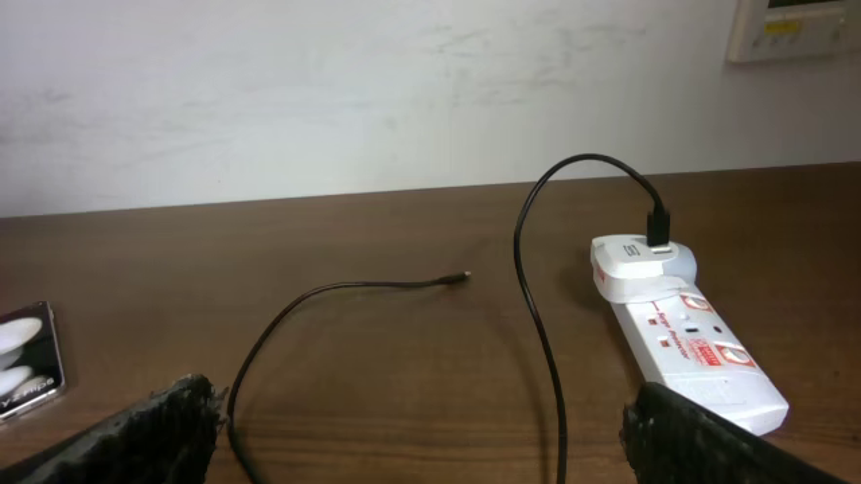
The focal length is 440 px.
Laterally, the phone at (31, 365) lies away from the gripper tips by 34.2 cm to the left.
The approach depth from the fingertips to the phone at (31, 365) is about 22.1 cm.
